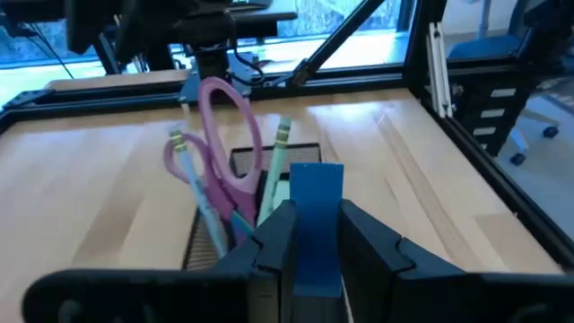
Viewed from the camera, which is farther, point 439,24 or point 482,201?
point 439,24

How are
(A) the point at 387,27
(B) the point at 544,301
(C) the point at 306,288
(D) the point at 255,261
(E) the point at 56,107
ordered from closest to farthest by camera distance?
(B) the point at 544,301, (D) the point at 255,261, (C) the point at 306,288, (E) the point at 56,107, (A) the point at 387,27

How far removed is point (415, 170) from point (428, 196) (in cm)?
4.4

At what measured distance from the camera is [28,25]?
77.5 centimetres

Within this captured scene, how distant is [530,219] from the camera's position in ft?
0.972

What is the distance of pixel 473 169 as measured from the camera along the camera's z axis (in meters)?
0.366

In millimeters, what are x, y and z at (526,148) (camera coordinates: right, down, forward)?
(1359, -91, 1644)

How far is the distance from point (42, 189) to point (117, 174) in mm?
94

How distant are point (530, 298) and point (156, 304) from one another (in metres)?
0.046

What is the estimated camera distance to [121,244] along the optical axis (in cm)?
30.6

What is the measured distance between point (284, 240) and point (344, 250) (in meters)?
0.027

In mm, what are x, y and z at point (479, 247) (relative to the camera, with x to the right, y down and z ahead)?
(185, 81, 280)

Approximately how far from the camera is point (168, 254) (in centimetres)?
29.4

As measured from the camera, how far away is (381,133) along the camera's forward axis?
1.428ft

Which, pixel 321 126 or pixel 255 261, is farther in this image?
pixel 321 126

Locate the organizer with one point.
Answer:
(268, 161)

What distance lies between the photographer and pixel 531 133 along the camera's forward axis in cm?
178.1

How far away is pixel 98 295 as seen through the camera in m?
0.036
